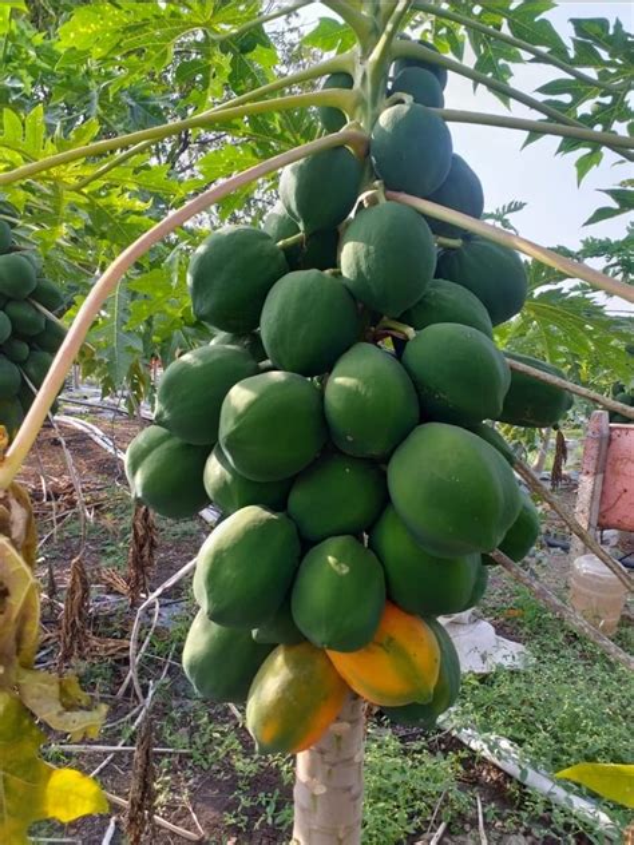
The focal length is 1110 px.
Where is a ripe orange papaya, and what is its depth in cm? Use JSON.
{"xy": [393, 662], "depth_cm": 129.0}
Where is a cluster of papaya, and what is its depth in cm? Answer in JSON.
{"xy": [347, 437], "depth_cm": 128.2}
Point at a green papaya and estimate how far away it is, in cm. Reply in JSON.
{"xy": [452, 490], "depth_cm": 122.2}
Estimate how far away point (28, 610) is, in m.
1.10
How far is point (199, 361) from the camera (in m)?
1.41
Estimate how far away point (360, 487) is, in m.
1.31
